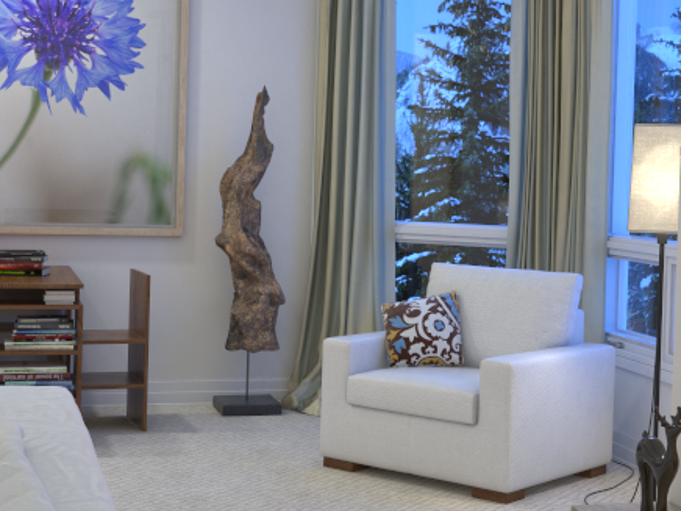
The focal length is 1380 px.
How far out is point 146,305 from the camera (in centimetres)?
542

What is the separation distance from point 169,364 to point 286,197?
890 mm

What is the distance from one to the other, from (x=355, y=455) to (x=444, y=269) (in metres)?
0.79

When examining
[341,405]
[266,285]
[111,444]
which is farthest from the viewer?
[266,285]

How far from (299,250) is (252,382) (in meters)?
0.61

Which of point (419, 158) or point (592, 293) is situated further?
point (419, 158)

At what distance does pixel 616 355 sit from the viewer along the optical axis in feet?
16.9

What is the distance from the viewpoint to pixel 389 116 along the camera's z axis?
234 inches

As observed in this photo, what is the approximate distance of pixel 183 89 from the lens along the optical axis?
19.6ft

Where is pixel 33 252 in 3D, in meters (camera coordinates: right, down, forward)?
(-1.17, -0.01, 5.36)

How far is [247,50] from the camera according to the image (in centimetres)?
606

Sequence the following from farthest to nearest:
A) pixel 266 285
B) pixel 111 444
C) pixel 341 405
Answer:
pixel 266 285
pixel 111 444
pixel 341 405

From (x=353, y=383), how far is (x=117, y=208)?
169cm

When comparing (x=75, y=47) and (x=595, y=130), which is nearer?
(x=595, y=130)

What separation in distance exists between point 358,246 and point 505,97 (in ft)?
2.95

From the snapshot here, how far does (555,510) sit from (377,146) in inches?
82.4

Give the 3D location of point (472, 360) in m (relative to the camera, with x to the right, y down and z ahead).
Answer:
(0.47, 0.37, 4.93)

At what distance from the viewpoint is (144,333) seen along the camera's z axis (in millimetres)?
5439

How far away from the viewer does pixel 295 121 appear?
6136 mm

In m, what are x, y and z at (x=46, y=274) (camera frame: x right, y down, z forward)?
(-1.14, 0.07, 5.42)

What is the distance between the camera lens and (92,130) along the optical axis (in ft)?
19.4

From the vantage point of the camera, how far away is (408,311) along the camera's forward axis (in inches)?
194

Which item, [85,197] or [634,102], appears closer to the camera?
[634,102]
